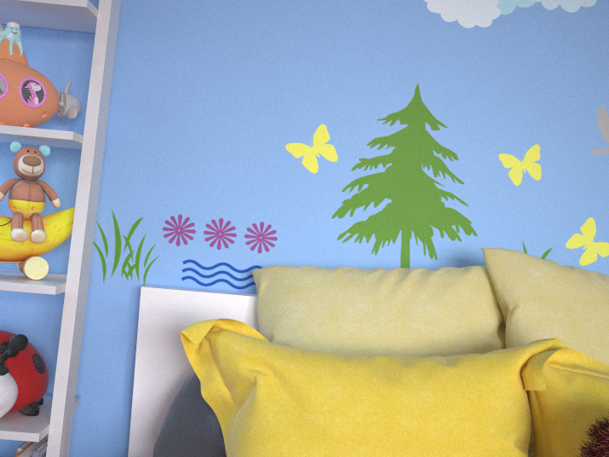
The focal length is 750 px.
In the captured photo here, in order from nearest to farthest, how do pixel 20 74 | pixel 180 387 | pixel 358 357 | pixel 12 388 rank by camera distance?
pixel 358 357
pixel 12 388
pixel 20 74
pixel 180 387

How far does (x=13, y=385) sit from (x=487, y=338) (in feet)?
3.08

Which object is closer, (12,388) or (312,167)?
(12,388)

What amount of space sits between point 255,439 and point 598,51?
1249mm

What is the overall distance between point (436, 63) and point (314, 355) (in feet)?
2.84

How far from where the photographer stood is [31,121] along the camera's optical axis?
63.4 inches

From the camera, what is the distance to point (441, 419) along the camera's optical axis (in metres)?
1.14

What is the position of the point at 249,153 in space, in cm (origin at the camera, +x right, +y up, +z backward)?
(-13, 18, -179)

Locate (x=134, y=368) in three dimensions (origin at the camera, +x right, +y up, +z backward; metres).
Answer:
(-0.41, -0.33, -1.79)

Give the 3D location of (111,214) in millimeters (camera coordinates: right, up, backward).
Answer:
(-455, 32, -1791)

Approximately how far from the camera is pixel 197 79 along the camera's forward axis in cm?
179

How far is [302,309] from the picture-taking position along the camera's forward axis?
154cm

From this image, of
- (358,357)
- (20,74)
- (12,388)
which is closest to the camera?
(358,357)

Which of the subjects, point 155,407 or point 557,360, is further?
point 155,407

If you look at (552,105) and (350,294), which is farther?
(552,105)

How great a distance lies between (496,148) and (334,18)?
492 mm

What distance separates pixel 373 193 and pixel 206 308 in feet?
1.56

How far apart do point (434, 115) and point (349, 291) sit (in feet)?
1.70

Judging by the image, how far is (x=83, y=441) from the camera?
180 cm

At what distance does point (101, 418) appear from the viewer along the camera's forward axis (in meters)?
1.80

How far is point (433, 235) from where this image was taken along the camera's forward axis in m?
1.80

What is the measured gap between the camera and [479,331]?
58.7 inches

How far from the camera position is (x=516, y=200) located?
180 cm
